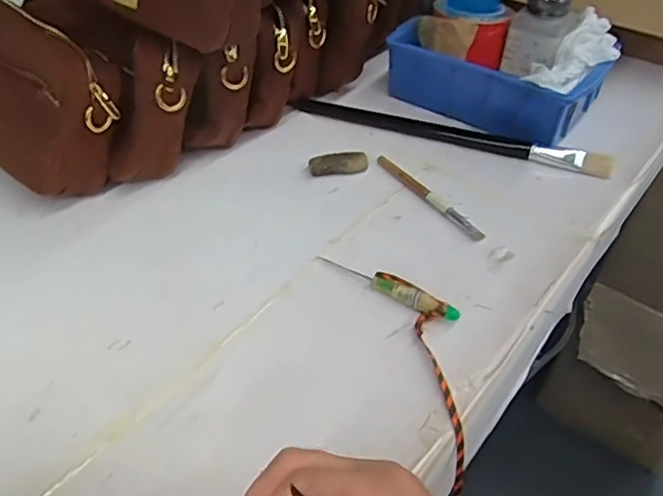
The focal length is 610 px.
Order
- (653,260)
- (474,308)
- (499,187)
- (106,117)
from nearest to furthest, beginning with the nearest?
(474,308), (106,117), (499,187), (653,260)

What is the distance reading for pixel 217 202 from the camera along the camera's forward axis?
0.529 metres

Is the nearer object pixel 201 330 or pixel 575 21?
pixel 201 330

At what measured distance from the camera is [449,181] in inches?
21.01

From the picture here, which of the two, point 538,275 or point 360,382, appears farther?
point 538,275

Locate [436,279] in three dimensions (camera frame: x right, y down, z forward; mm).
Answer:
(78, 24, 452)

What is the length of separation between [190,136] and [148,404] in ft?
0.860

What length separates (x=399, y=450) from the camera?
35.8 cm

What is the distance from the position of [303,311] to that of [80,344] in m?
0.153

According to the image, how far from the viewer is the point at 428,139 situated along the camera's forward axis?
0.592 m

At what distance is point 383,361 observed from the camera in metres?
0.400

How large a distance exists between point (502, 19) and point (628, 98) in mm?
241

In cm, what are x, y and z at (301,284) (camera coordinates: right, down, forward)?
(-2.2, 2.7, 45.1)

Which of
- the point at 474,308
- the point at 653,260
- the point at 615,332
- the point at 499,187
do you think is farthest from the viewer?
the point at 615,332

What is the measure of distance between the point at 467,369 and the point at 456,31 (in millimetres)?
360

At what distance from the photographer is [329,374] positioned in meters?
0.396

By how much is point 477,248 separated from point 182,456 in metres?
0.267

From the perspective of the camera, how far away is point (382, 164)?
56.1cm

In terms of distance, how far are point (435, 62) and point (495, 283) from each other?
0.248 meters

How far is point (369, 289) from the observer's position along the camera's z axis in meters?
0.448

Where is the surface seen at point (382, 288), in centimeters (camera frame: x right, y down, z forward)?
(3.7, 3.0, 44.4)

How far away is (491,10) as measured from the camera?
62.8 cm
